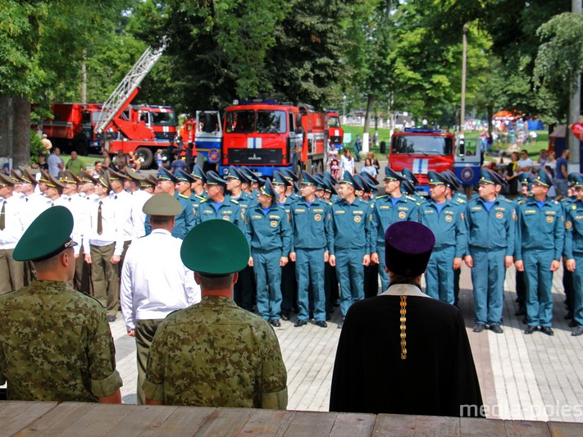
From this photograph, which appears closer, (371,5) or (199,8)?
(199,8)

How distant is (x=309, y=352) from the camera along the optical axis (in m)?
9.39

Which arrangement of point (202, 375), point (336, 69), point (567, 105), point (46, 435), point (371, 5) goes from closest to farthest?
1. point (46, 435)
2. point (202, 375)
3. point (567, 105)
4. point (336, 69)
5. point (371, 5)

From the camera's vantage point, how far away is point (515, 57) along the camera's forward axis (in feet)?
85.1

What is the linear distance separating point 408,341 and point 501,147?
228 feet

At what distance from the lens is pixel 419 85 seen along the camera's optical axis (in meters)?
59.7

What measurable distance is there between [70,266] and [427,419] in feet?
6.83

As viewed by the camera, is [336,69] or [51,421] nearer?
[51,421]

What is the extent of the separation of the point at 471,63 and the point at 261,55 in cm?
3615

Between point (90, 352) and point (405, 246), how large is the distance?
1.58m

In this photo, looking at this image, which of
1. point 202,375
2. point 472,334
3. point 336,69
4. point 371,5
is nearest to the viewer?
point 202,375

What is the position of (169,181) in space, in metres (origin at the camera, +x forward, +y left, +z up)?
(10.85, 1.69, 0.51)

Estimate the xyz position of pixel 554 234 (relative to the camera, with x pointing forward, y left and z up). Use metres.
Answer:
(10.26, -3.44, -0.20)

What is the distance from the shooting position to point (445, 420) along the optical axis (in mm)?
2709

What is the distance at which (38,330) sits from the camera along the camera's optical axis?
12.2ft

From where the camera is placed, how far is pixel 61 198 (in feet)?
38.3

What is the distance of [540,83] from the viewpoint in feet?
67.1

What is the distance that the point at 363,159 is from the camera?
188ft

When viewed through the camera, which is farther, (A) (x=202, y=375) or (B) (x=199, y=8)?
(B) (x=199, y=8)

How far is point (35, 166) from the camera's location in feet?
81.3

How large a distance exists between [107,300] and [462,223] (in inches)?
203

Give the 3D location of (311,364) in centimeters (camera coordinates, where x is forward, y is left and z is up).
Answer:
(881, -22, -164)

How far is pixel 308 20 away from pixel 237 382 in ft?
105
